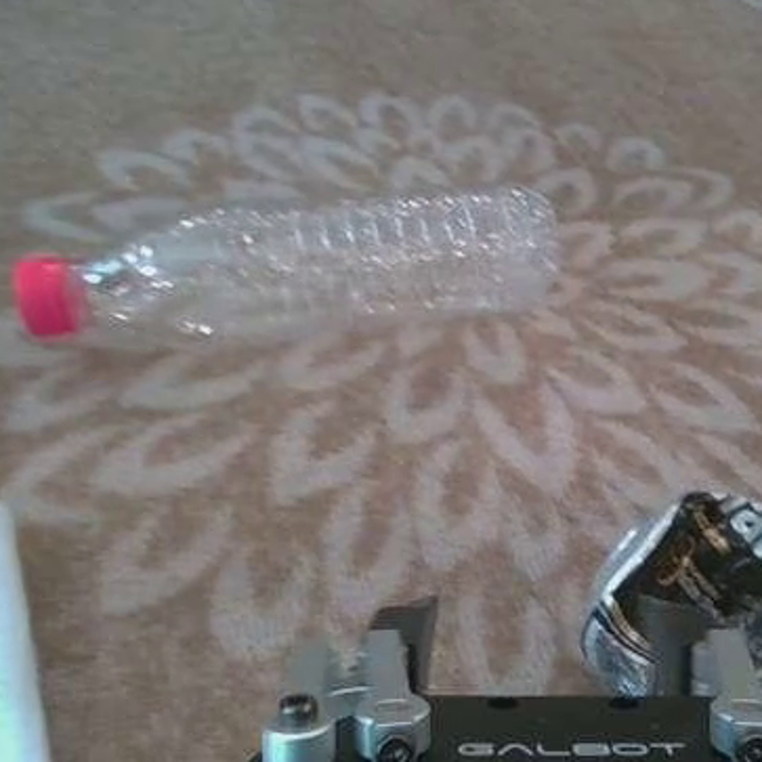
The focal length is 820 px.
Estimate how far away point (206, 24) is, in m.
0.605
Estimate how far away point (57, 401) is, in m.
0.342
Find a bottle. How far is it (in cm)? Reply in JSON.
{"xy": [305, 265], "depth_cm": 36.2}
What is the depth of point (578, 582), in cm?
32.0
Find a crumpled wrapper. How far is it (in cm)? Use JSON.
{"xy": [712, 567], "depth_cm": 25.9}
